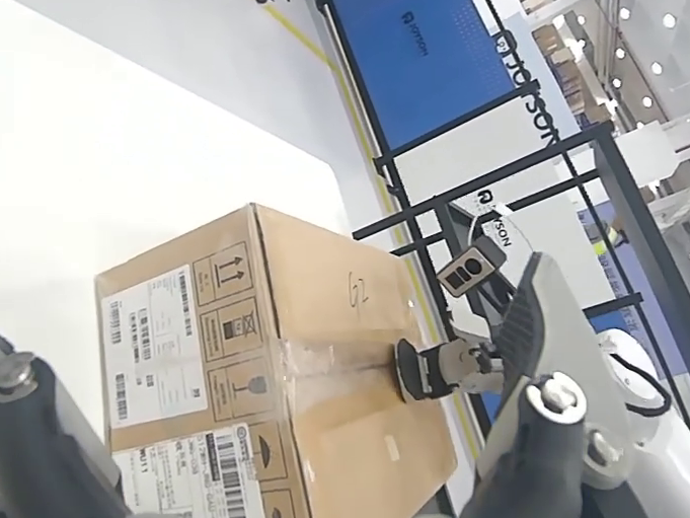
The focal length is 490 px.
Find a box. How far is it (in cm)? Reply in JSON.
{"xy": [256, 414], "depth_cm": 29.6}
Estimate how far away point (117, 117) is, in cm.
49.3
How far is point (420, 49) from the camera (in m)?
3.453
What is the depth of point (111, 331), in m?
0.374
